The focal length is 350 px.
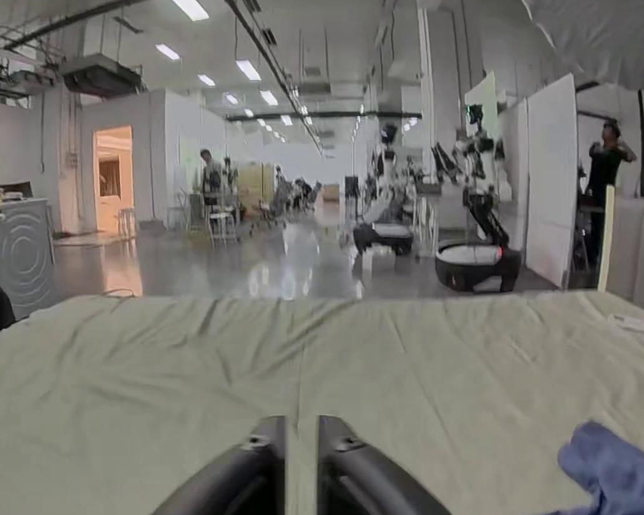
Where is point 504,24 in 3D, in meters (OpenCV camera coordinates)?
(3.709, -4.642, 5.551)

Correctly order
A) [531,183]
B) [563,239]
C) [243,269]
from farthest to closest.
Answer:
[243,269] → [531,183] → [563,239]

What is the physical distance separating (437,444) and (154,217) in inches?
285.66

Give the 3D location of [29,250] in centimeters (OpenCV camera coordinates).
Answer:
(-206.2, -6.6, 195.4)

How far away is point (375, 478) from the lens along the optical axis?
0.069m

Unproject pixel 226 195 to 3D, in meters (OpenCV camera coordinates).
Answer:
(-1.653, -1.098, 5.999)

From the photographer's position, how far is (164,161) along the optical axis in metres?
6.470

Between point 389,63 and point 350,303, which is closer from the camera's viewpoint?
point 350,303

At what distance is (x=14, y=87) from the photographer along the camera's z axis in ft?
15.737

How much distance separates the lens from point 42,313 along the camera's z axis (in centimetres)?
88.9

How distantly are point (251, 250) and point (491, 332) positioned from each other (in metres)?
4.291

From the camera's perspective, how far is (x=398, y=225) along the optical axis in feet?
13.827

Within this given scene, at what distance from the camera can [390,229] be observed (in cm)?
410.7

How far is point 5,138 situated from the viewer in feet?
16.021

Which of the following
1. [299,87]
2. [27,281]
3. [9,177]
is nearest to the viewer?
[27,281]

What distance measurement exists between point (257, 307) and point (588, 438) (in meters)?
0.866

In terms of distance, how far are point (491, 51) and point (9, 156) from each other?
9.660 m

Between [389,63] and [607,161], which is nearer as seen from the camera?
[607,161]

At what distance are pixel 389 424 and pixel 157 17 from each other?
776.4cm

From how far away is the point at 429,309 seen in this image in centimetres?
98.7

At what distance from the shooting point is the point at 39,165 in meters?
5.630

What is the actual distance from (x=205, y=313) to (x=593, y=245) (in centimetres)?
434.6
